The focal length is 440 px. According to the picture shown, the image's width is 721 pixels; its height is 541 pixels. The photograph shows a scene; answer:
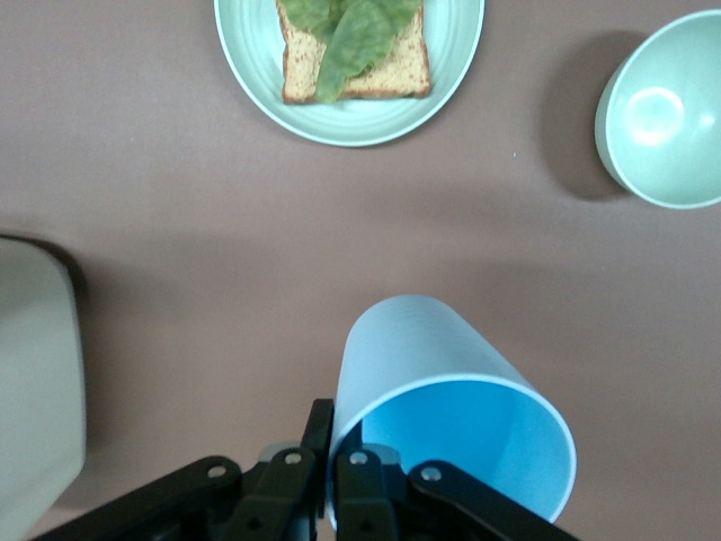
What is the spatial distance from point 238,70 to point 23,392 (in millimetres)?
292

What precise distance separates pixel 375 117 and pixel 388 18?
7.1cm

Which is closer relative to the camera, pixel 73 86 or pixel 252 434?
pixel 73 86

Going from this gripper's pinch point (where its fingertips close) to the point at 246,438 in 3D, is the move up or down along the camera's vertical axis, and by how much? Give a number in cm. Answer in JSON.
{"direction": "down", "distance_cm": 10.3}

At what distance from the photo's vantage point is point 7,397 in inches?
12.23

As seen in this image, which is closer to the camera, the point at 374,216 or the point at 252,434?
the point at 374,216

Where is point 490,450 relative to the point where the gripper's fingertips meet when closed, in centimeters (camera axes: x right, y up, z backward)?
(6.1, -0.8, -1.0)

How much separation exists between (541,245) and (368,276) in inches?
6.21

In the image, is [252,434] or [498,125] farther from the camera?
[252,434]

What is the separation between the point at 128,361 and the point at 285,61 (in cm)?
30.8

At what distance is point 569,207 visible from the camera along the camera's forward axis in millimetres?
384

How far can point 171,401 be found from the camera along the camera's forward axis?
1.403 ft

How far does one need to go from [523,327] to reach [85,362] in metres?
0.42

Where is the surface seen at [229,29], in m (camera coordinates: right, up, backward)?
(-0.102, 0.186, -0.328)

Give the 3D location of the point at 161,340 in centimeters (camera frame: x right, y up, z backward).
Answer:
(-19.1, -6.2, -41.1)

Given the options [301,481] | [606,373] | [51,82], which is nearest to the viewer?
[301,481]

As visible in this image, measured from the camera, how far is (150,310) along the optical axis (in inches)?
15.87

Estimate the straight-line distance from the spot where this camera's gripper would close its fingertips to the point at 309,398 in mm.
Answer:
274

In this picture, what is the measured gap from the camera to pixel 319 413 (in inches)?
5.85

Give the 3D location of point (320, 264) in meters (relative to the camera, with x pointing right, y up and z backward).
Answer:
(-0.039, 0.010, -0.394)

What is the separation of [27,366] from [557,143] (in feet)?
1.50

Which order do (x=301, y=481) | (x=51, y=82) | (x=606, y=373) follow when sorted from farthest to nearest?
(x=606, y=373) > (x=51, y=82) > (x=301, y=481)

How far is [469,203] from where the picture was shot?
0.38 meters

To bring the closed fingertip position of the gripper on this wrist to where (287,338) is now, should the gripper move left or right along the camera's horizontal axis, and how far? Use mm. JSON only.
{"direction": "left", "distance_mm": 61}

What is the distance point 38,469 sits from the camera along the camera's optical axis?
0.35 m

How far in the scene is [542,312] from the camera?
40.8 centimetres

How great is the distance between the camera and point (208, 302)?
402 mm
